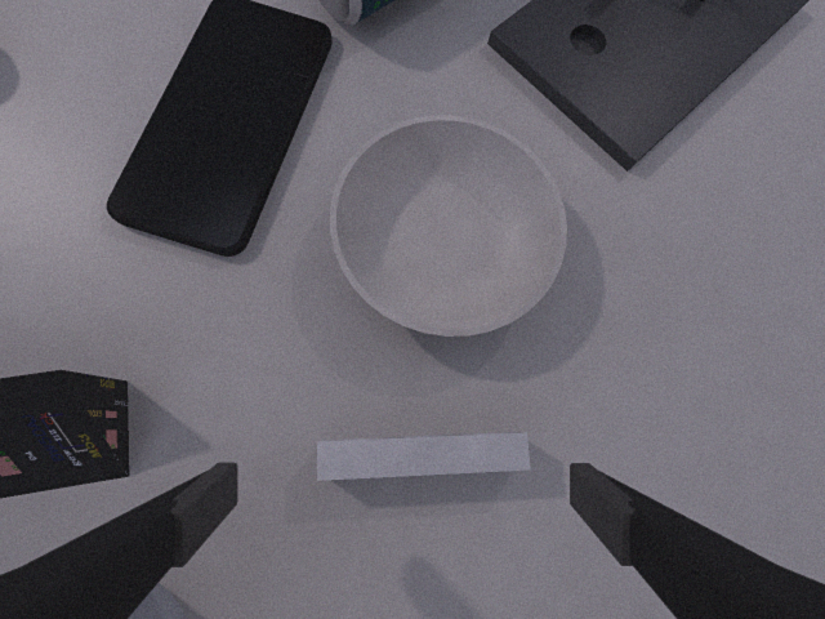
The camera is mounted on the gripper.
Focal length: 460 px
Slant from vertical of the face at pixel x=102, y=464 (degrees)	43 deg
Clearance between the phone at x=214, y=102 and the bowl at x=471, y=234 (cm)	4.2cm
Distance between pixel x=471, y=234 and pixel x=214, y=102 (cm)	14.9cm
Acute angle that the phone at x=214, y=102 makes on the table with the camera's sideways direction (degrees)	73 deg
